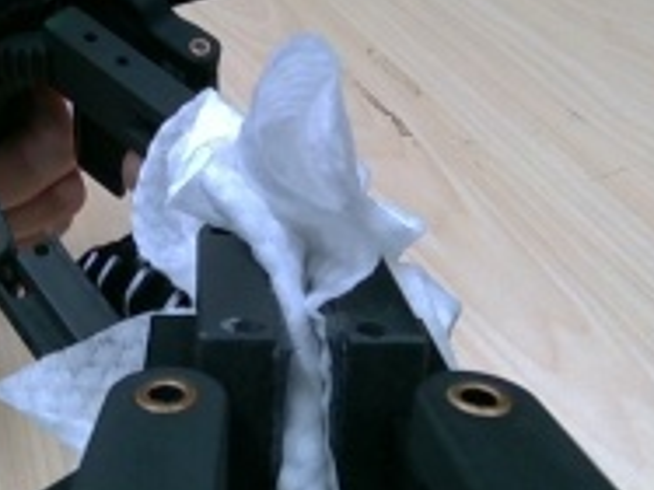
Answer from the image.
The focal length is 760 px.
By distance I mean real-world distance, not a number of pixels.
| Euclidean the spot at (512, 29)–the spot at (610, 99) | 0.083m |
| the spot at (610, 99) camera distance | 0.413m |
| the spot at (204, 176)–the spot at (5, 138) distance | 0.119m |
| real distance the spot at (648, 183) to the spot at (344, 355) | 0.321m |
| distance camera to the spot at (512, 29) | 0.467m |
